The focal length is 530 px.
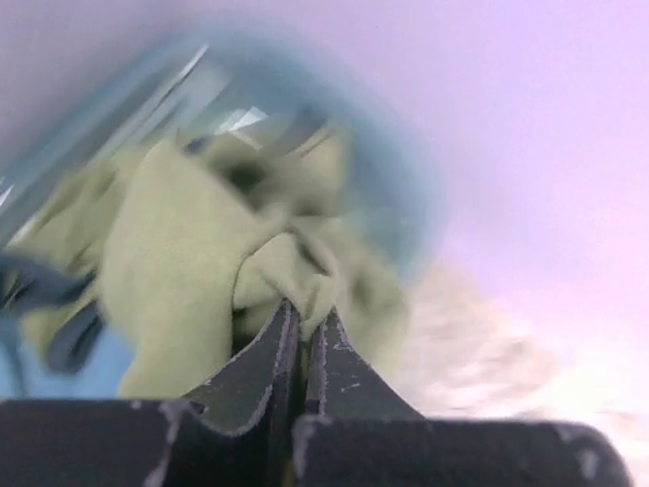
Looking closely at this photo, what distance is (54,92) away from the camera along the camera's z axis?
1.192 ft

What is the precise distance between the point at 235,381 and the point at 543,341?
0.470 m

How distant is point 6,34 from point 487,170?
30.2 centimetres

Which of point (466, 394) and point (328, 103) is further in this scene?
point (466, 394)

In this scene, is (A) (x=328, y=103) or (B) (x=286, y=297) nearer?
(B) (x=286, y=297)

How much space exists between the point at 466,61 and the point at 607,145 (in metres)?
0.091

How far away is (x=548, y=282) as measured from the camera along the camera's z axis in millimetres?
423

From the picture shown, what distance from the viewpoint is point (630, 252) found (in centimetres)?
34.2

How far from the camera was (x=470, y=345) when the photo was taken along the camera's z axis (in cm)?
48.6

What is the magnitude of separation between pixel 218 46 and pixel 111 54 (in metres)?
0.078

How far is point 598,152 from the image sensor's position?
297 millimetres

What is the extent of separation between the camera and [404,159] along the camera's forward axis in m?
0.411

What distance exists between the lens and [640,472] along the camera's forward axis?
19.53 inches

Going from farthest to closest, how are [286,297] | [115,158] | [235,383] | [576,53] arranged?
[115,158] → [576,53] → [286,297] → [235,383]

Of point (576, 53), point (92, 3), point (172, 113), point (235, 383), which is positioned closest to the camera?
point (235, 383)

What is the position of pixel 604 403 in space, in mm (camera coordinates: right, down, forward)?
(273, 156, 505)

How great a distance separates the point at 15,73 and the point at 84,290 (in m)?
0.143

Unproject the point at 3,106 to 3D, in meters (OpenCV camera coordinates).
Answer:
(-0.197, -0.084, 0.328)

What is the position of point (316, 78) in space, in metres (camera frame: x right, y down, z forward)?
(-0.006, -0.125, 0.402)

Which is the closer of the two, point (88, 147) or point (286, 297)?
point (286, 297)

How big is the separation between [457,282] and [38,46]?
0.380 meters

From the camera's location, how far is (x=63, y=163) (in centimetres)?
37.8

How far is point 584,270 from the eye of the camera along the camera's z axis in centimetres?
38.3
